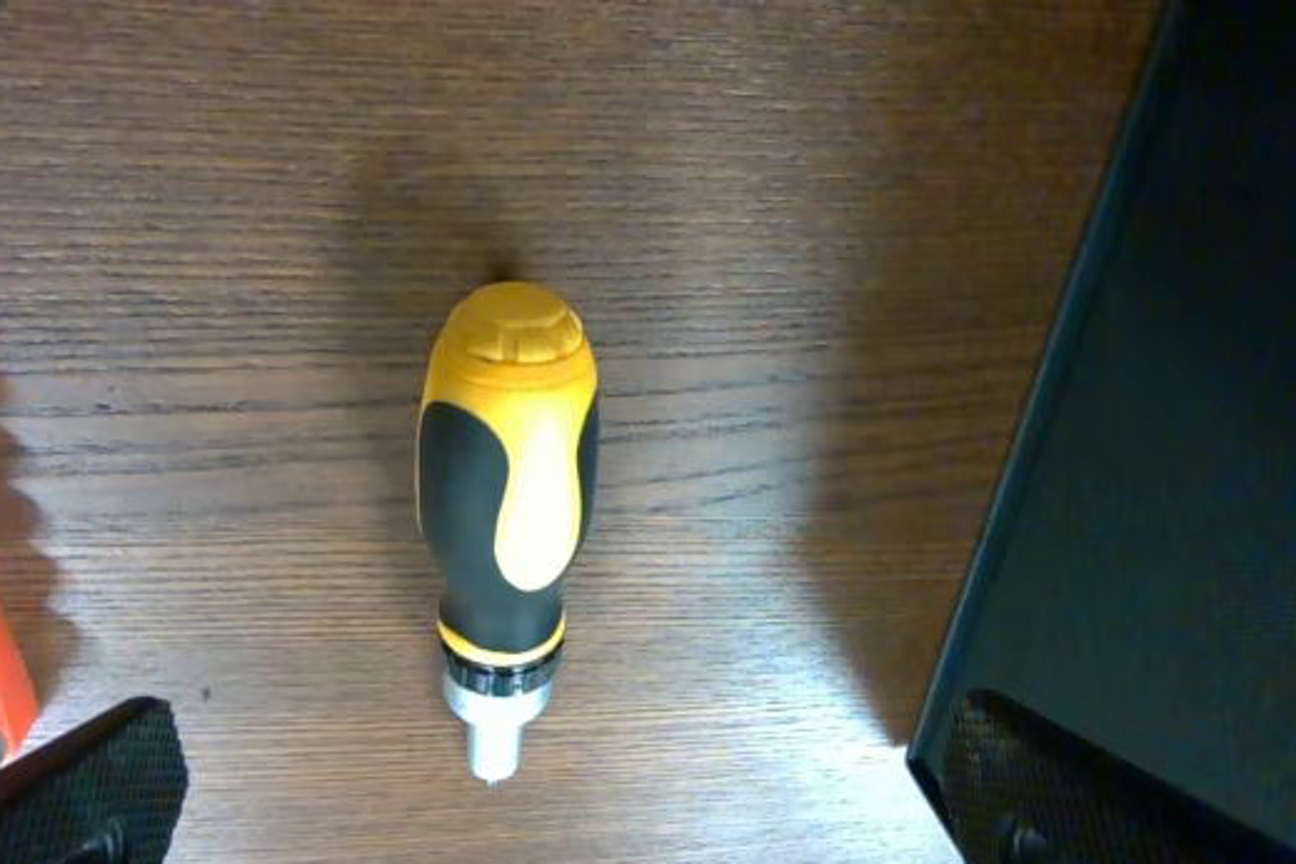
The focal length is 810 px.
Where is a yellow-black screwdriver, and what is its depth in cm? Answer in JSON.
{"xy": [508, 425], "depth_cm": 11.9}
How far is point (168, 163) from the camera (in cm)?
12.4
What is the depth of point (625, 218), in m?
0.137
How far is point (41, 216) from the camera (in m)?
0.125
